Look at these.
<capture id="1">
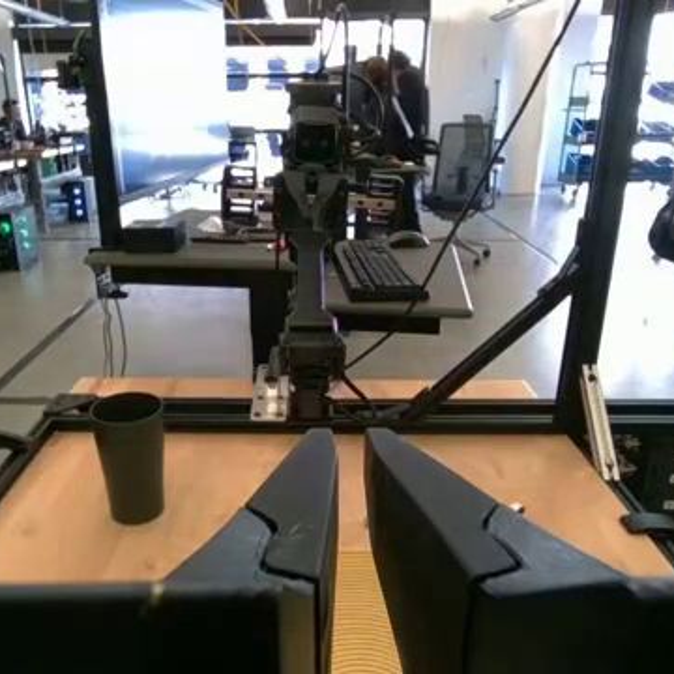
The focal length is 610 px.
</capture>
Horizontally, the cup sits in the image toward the left.
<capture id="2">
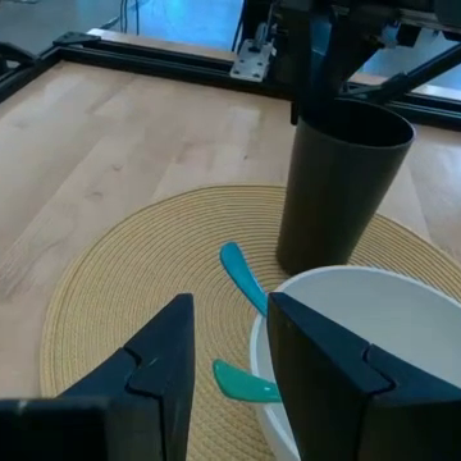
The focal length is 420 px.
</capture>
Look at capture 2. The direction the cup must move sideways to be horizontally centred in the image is left.
